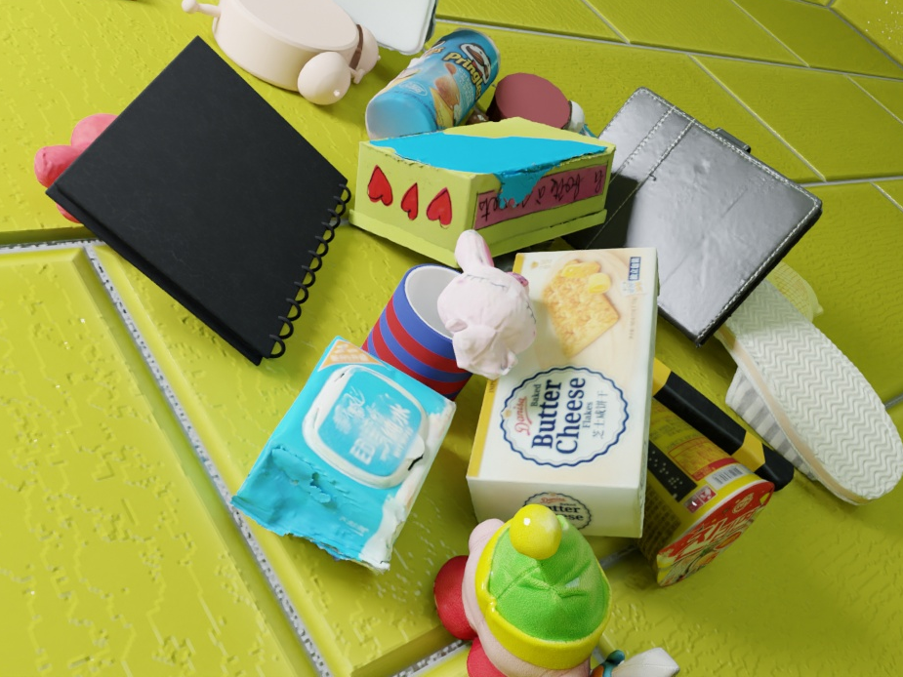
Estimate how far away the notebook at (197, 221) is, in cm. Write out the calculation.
Edges: (78, 154), (285, 348)
Actual size ≈ 19.7 cm
Size in pixels = √((285 − 78)² + (348 − 154)²) = 284 px
Focal length ≈ 900 px
Distance from the camera = focal length × actual size / size in pixels = 900 × 19.7 / 284 = 62.4 cm
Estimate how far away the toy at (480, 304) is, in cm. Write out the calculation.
Edges: (476, 230), (476, 374)
Actual size ≈ 9.0 cm
Size in pixels = 374 − 230 = 144 px
Distance from the camera = focal length × actual size / size in pixels = 900 × 9.0 / 144 = 56.2 cm
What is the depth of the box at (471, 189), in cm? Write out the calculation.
Edges: (349, 214), (610, 172)
Actual size ≈ 22.4 cm
Size in pixels = √((610 − 349)² + (214 − 172)²) = 264 px
Distance from the camera = focal length × actual size / size in pixels = 900 × 22.4 / 264 = 76.4 cm
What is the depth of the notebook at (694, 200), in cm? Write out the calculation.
Edges: (602, 129), (775, 266)
Actual size ≈ 20.0 cm
Size in pixels = √((775 − 602)² + (266 − 129)²) = 221 px
Distance from the camera = focal length × actual size / size in pixels = 900 × 20.0 / 221 = 81.4 cm
